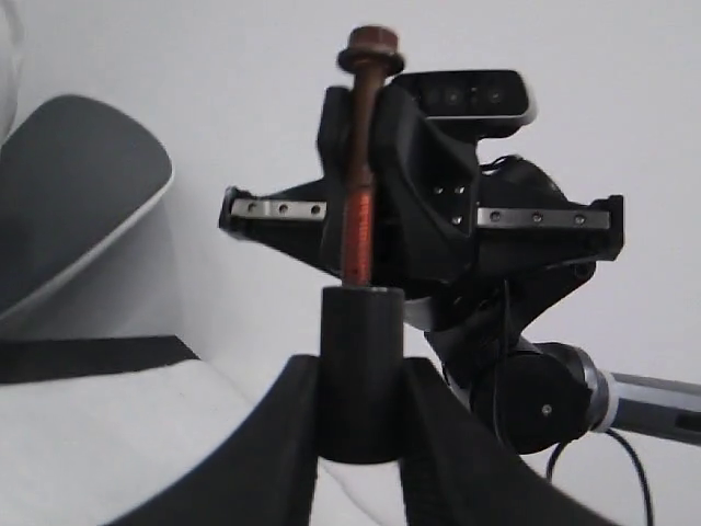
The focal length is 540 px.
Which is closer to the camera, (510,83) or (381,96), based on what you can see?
(381,96)

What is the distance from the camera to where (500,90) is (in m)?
0.264

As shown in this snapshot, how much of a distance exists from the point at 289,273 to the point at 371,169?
2.171 ft

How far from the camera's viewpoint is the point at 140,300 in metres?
0.905

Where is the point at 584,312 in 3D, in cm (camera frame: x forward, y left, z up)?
(64.3, -27.5, -8.7)

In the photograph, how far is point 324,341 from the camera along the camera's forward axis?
107 millimetres

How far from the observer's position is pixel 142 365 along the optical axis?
2.475ft

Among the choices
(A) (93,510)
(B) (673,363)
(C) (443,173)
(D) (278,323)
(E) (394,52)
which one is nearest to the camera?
(E) (394,52)

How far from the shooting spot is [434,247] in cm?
19.5

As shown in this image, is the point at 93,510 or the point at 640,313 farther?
the point at 640,313

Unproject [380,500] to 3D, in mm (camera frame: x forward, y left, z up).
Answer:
(740, -40, -354)

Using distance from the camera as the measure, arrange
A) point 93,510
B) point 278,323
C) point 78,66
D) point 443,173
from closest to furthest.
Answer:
point 443,173, point 93,510, point 278,323, point 78,66

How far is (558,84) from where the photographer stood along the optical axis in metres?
0.675

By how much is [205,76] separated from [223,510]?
0.885 m

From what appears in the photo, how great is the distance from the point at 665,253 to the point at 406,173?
563mm

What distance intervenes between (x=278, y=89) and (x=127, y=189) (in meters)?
0.264

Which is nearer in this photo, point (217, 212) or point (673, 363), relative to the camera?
point (673, 363)

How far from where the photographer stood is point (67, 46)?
959 millimetres

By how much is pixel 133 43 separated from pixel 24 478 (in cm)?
70.8

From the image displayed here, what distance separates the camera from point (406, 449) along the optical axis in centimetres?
10.3

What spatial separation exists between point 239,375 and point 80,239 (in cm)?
30.3

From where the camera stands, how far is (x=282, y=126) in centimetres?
81.3

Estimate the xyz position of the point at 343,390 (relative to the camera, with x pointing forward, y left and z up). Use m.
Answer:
(0.103, 0.002, -0.029)
